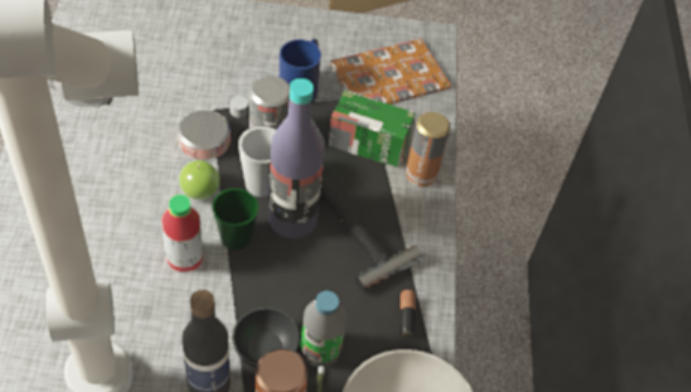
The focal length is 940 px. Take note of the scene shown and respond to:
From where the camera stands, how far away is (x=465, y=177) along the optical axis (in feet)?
8.525

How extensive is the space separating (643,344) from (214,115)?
2.616 ft

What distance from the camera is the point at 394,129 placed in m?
1.517

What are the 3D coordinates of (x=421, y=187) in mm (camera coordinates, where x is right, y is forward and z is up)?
(125, 1546, 14)

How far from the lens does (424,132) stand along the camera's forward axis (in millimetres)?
1444

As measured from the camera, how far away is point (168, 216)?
1332mm

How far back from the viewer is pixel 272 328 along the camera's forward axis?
4.456 feet

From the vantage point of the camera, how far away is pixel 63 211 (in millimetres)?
963

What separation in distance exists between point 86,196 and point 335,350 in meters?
0.481

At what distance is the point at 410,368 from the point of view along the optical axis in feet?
4.322

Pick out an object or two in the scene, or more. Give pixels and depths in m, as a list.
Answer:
- mug (301, 57): 1.630 m
- battery (407, 313): 1.376 m
- bottle (296, 166): 1.322 m

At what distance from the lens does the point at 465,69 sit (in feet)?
9.355

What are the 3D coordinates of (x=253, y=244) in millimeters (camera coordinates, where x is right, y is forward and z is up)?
(-142, 1452, -75)
